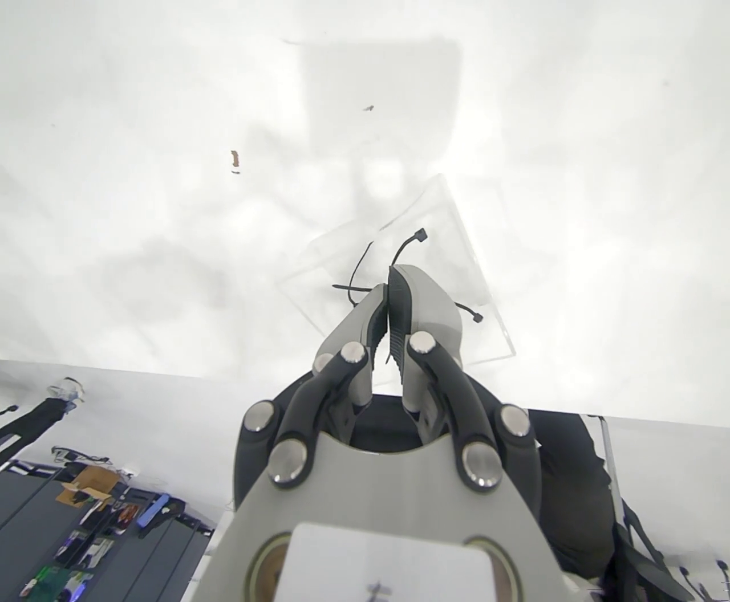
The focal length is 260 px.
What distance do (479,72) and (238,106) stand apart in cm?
11.0

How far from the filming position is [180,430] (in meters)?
2.125

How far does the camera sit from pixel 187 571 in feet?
11.501

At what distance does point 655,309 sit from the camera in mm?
156

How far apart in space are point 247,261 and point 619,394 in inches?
11.91

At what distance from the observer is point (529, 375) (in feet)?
0.676

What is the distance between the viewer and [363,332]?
94mm

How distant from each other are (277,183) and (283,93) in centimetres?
4.2

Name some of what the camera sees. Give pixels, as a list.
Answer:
- clear tray (457, 257)
- zip tie (422, 236)

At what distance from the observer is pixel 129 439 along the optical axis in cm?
237.8

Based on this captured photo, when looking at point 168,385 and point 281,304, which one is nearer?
point 281,304

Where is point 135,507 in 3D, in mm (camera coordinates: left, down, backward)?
(3165, 2842, -3178)

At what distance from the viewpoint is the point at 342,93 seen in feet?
0.369

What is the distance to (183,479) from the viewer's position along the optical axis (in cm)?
290.1

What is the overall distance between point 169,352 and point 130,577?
5.253m

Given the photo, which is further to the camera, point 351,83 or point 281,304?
point 281,304

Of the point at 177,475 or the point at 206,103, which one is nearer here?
the point at 206,103

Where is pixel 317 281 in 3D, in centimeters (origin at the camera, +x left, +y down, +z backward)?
(4.8, 0.0, -17.7)
